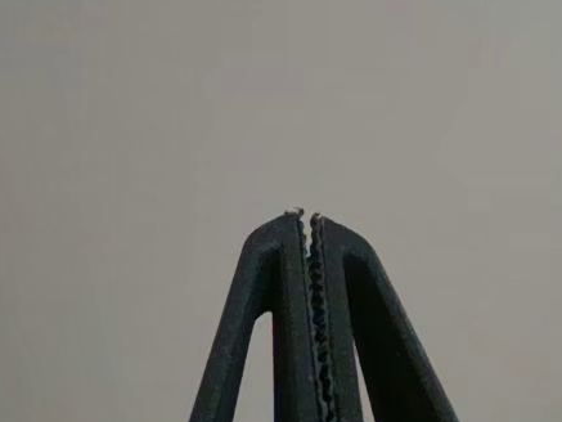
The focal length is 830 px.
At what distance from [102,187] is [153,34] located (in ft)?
0.360

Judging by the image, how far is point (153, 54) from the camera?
18.35 inches

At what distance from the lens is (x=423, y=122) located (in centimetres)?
48.5

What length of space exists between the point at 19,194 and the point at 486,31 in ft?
0.965

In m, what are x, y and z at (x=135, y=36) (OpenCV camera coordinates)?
(-0.081, -0.094, 0.460)

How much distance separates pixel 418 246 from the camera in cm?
53.7

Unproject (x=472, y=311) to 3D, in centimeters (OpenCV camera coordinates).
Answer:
(12.8, 6.9, 56.8)

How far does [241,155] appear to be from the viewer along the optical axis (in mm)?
502

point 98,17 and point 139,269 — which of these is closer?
point 98,17

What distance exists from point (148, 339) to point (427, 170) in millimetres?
235

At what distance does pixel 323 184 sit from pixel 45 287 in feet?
0.684

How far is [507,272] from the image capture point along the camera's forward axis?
54.7 cm

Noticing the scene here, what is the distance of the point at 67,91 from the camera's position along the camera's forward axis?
0.482m

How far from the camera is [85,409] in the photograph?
2.092ft

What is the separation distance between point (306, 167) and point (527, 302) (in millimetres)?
181

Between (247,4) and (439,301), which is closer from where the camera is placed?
(247,4)

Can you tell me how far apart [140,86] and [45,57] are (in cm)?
5.5

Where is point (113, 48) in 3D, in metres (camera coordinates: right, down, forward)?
(-0.094, -0.089, 0.465)

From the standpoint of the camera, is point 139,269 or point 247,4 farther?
point 139,269

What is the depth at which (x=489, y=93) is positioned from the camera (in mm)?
472

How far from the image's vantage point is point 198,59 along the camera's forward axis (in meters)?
0.467
